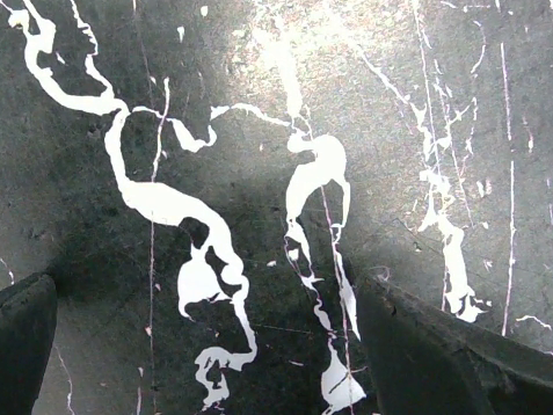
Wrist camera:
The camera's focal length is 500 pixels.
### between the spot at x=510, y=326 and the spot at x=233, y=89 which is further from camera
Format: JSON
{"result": "spot at x=510, y=326"}

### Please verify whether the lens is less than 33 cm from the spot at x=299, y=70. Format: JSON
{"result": true}

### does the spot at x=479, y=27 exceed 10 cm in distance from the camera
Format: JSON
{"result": true}

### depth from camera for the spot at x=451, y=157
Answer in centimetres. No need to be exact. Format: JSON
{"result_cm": 16}

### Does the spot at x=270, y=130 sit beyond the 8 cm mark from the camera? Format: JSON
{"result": true}

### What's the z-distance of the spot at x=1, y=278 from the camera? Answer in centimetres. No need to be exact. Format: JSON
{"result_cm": 14}

